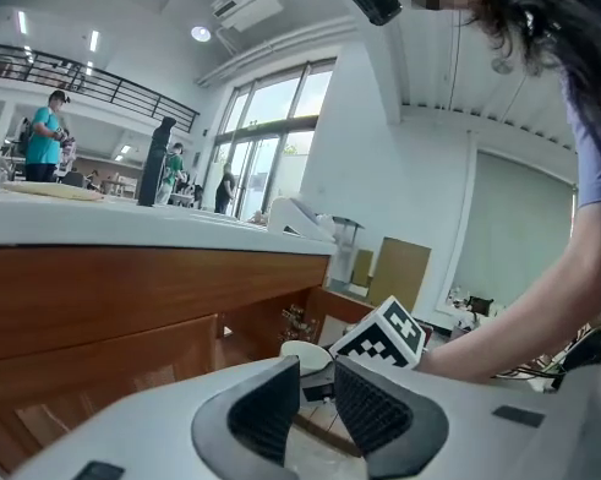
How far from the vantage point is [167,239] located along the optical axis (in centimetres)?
13.6

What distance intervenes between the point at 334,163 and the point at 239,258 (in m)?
2.755

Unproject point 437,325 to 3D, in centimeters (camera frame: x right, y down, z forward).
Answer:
(166.1, 99.7, 174.6)

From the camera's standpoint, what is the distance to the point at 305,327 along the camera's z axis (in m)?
0.402

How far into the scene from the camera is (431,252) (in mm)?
1894

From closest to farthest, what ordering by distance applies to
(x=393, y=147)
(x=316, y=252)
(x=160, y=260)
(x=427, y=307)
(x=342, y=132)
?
(x=160, y=260)
(x=316, y=252)
(x=427, y=307)
(x=393, y=147)
(x=342, y=132)

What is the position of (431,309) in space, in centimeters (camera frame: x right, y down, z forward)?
(157.8, 80.2, 181.4)

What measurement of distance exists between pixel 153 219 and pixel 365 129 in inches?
117.73

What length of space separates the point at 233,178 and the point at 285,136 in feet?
4.423

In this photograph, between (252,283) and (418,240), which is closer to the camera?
(252,283)

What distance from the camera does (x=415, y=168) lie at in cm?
206.0

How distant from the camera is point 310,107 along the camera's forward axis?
10.800ft

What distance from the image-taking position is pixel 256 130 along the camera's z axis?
388.7cm

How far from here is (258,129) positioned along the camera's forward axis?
3847 mm

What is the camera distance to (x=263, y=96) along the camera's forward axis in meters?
4.040

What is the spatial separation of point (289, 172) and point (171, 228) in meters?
3.509

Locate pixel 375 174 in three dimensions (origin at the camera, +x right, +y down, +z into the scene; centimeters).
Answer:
(97.8, -89.7, 232.8)

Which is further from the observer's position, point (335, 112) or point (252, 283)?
point (335, 112)

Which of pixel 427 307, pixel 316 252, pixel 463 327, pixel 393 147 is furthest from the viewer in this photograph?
pixel 393 147

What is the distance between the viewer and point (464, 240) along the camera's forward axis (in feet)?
5.784

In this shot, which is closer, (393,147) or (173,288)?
(173,288)

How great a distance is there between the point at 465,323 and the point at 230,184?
14.396ft

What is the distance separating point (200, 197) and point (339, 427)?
17.034 feet
